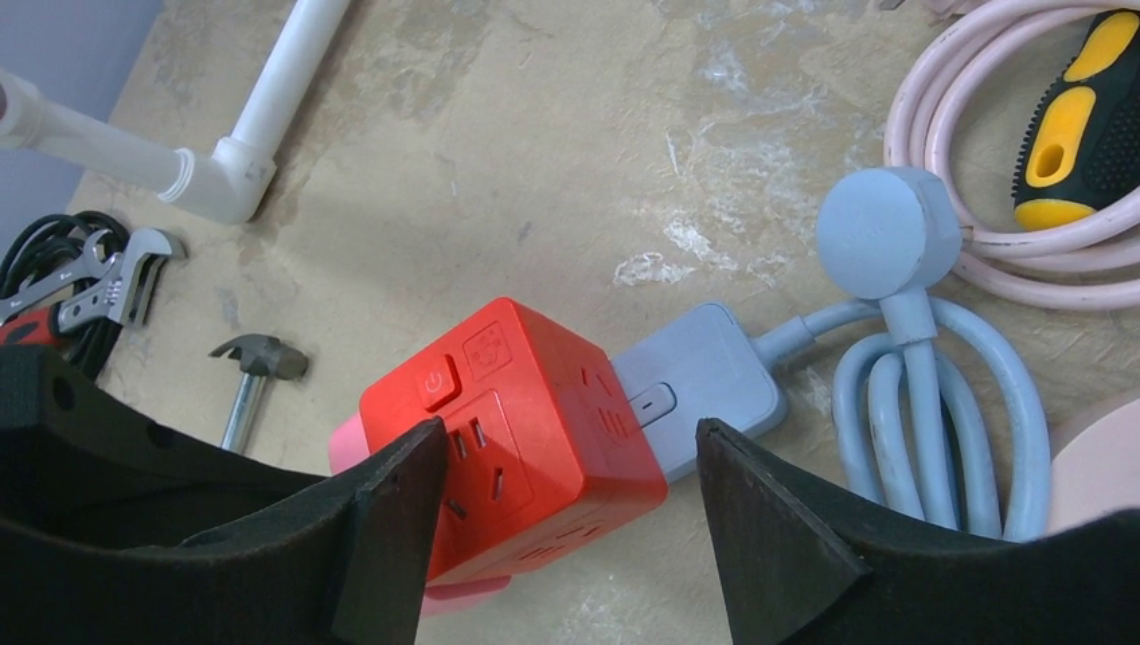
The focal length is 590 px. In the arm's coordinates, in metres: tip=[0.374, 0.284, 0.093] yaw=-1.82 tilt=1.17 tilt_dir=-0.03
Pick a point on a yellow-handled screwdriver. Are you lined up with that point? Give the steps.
Yellow-handled screwdriver: pixel (1078, 164)
Where the gripper would land if lowered vertically: (573, 434)
Error right in the image ≈ 0.125 m
Error up in the image ≈ 0.067 m
Image right, in the arm's axes = (cos(yaw), sin(yaw)) = (cos(-1.82), sin(-1.82)) = (-0.247, -0.969)
Image up, in the arm's axes = (-sin(yaw), cos(yaw)) = (0.969, -0.247)
Move = error right × image right + error up × image up = 0.125 × (-0.247, -0.969) + 0.067 × (0.969, -0.247) = (0.034, -0.138) m
Target = tip + move = (0.374, 0.284) + (0.034, -0.138) = (0.408, 0.146) m
Distance to move = √(0.034² + (-0.138)²) = 0.142 m
Lined up (within 0.02 m)? 0.142 ≥ 0.02, so no
